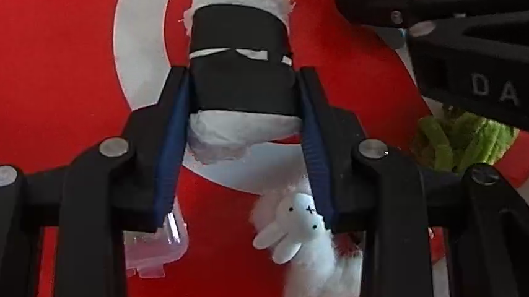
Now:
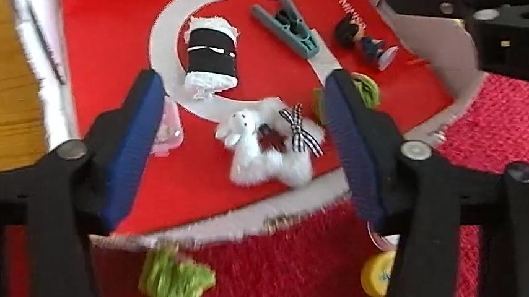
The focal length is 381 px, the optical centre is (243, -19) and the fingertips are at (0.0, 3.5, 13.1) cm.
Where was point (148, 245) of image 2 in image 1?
out of view
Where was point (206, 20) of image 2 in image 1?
out of view
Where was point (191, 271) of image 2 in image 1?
out of view
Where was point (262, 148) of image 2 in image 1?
[338, 256]
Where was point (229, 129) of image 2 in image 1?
[281, 233]
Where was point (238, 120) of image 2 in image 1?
[300, 218]
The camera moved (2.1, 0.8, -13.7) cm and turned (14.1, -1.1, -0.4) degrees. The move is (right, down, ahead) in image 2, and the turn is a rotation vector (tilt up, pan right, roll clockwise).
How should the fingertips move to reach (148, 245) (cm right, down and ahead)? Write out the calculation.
In image 1: out of view, so can't triangulate
Depth: about 13.9 cm
Right of the camera: about -4.3 cm
Down from the camera: about 12.0 cm
Offset = (right, down, depth) - fingertips = (-4.3, 12.0, 13.9) - (0.0, 3.5, 13.1) = (-4.3, 8.5, 0.8) cm
Between the fingers? no
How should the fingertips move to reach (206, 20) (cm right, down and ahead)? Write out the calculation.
In image 1: out of view, so can't triangulate
Depth: about 27.1 cm
Right of the camera = (x - centre x) * depth / focal length = (206 - 243) * 27.1 / 381 = -2.6 cm
Down from the camera = (y - centre y) * depth / focal length = (20 - (-19)) * 27.1 / 381 = 2.8 cm
Offset = (right, down, depth) - fingertips = (-2.6, 2.8, 27.1) - (0.0, 3.5, 13.1) = (-2.6, -0.7, 14.0) cm
Between the fingers? no
